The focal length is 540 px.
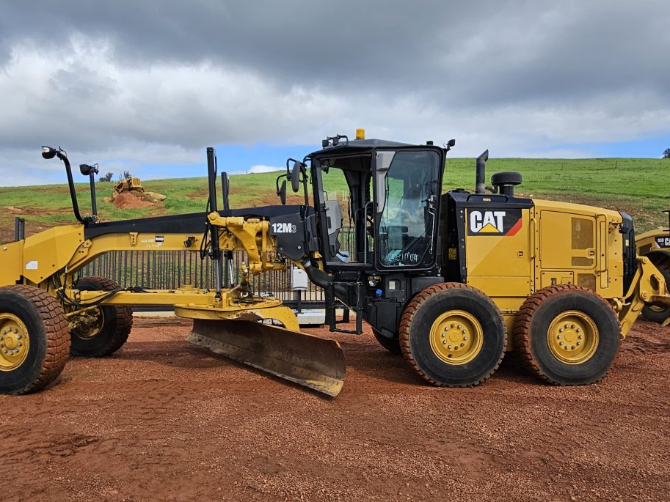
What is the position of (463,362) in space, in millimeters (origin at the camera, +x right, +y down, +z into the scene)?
(1374, 1194, 5778)

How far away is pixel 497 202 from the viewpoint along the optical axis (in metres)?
6.35

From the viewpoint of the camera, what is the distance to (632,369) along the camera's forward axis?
6.58 metres

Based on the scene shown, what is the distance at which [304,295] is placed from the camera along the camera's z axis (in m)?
12.2

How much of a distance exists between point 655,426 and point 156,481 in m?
4.02

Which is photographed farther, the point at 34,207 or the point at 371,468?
the point at 34,207

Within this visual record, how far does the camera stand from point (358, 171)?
6309 mm

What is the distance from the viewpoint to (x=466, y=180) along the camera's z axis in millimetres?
38953

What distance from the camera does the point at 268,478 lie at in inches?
140

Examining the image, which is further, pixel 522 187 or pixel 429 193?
pixel 522 187

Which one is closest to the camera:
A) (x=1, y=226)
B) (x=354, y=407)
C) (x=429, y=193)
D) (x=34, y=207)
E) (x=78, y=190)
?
(x=354, y=407)

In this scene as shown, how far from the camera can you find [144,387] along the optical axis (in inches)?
222

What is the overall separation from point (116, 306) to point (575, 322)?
5577mm

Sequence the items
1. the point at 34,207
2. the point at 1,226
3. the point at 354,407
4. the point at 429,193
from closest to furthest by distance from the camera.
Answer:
the point at 354,407
the point at 429,193
the point at 1,226
the point at 34,207

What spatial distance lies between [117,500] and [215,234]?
3383 millimetres

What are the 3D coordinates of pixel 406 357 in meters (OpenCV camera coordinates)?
(0.77, 1.15, 5.78)

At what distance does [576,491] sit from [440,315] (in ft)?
8.19

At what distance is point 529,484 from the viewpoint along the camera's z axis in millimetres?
3548

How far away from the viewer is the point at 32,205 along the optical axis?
3135cm

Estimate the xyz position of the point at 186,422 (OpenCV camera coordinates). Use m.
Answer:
(-1.28, 1.47, 4.59)

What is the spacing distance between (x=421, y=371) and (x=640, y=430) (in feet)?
6.68

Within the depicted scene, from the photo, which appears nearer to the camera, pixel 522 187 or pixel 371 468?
pixel 371 468

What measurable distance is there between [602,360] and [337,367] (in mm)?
2918
